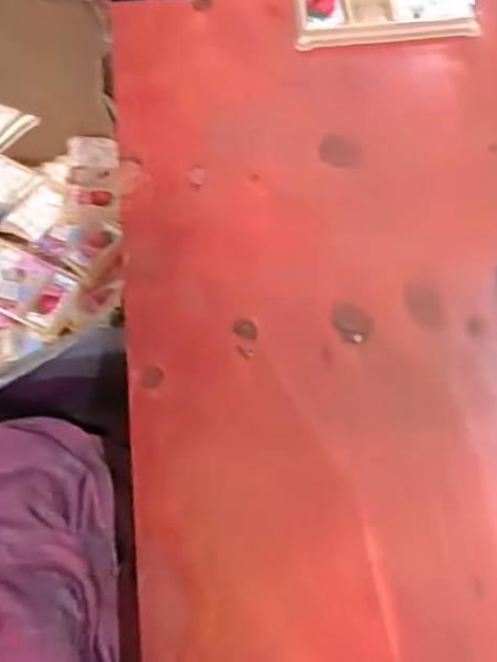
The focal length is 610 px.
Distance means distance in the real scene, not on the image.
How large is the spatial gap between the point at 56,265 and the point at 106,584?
0.42 meters

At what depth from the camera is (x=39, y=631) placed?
0.35 meters

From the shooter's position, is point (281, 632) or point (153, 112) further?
point (153, 112)

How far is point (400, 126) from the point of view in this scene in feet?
1.30

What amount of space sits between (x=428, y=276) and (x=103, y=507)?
0.25 metres

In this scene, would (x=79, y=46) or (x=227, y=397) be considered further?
(x=79, y=46)

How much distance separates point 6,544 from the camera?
367 mm

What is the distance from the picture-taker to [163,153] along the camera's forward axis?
1.367 ft

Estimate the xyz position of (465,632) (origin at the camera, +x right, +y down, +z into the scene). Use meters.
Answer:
(0.103, 0.139, 0.288)

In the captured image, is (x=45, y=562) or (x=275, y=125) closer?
(x=45, y=562)

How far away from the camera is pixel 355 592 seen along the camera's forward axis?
30.7 centimetres

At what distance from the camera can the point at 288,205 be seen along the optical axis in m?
0.39

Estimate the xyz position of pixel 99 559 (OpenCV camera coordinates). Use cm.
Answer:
(-8.1, 12.9, 40.0)

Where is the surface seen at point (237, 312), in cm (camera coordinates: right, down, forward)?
(-0.3, -1.3, 36.8)

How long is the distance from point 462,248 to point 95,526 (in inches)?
10.96

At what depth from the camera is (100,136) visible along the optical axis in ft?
2.59

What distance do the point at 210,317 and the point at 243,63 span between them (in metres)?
0.21

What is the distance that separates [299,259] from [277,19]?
20.7 centimetres

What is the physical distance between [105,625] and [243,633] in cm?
11.6

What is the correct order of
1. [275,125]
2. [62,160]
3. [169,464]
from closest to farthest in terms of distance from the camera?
[169,464], [275,125], [62,160]

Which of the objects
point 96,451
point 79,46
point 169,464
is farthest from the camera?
point 79,46

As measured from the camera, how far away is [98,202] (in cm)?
73.1

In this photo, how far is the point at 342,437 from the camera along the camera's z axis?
0.33 m
